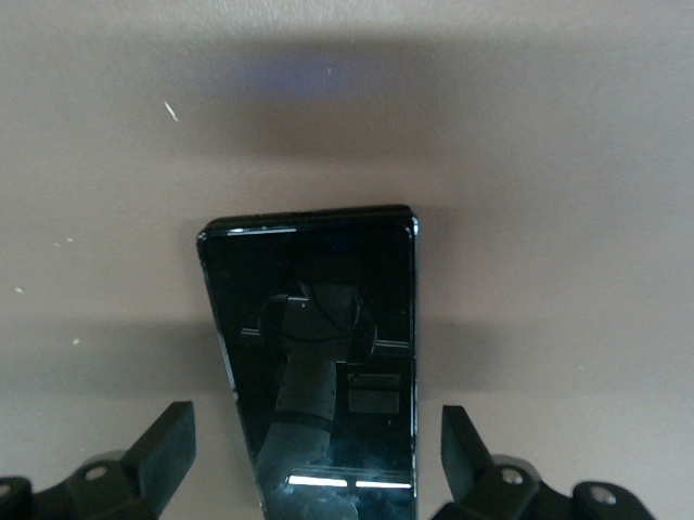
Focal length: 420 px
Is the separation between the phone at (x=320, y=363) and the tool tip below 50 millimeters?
Yes
